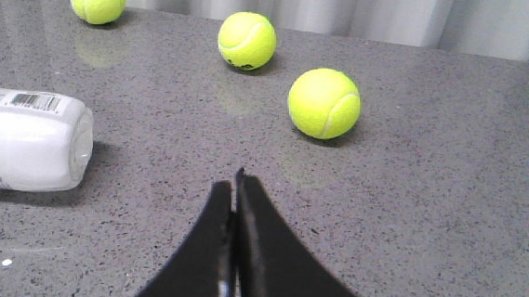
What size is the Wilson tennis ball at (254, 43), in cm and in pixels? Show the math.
True size ≈ 6.7 cm
Edge pixels: (219, 31), (274, 50)
Size in the image = √((274 − 219)² + (50 − 31)²) = 58 px
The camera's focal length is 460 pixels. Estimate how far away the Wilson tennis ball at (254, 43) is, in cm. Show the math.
Depth = focal length × true size / size in the image = 460 × 6.7 / 58 = 53.1 cm
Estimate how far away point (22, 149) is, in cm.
30.9
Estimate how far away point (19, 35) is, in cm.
56.0
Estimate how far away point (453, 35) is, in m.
0.67
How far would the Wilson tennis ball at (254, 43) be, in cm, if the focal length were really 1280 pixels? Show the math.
Depth = focal length × true size / size in the image = 1280 × 6.7 / 58 = 147.9 cm
